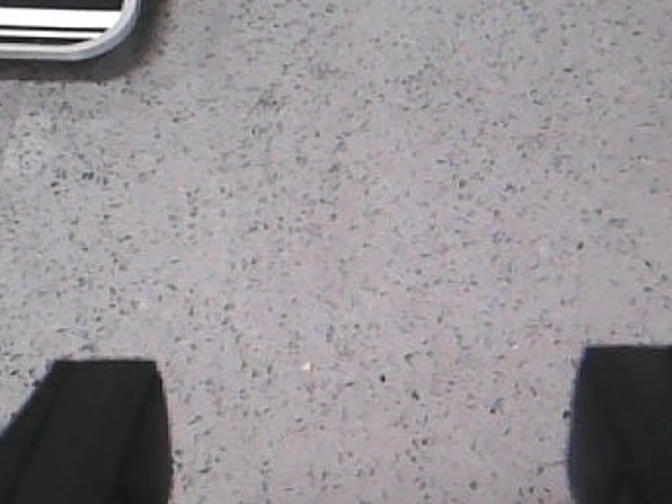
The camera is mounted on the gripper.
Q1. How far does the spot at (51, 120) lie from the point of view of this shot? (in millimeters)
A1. It's 323 mm away.

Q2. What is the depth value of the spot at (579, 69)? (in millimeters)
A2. About 329 mm.

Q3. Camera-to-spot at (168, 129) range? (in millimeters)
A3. Close to 320 mm.

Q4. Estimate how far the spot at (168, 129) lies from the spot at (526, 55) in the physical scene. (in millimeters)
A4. ~126 mm

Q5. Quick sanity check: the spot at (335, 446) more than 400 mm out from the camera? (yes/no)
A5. no

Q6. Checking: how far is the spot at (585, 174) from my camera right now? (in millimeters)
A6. Roughly 308 mm from the viewpoint.

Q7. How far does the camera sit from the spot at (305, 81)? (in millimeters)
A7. About 328 mm from the camera.

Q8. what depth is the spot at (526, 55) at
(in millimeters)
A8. Roughly 332 mm.

